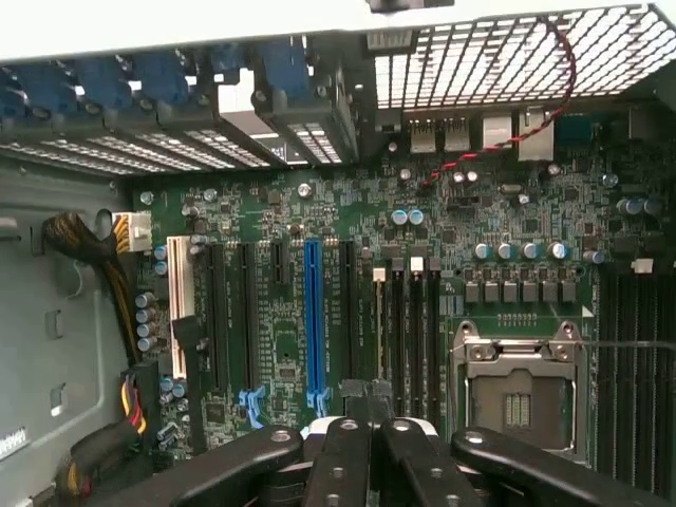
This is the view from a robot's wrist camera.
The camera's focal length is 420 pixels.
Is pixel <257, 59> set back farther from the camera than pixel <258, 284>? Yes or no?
No.
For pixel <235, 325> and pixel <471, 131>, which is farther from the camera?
Pixel <235, 325>.
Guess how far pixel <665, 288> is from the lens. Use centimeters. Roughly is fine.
23cm.
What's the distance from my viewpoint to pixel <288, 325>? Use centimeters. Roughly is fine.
26cm.
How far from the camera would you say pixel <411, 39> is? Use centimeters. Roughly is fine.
11cm.
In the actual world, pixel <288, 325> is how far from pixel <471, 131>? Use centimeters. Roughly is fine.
15cm.
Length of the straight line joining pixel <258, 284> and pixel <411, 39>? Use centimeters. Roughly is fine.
18cm.
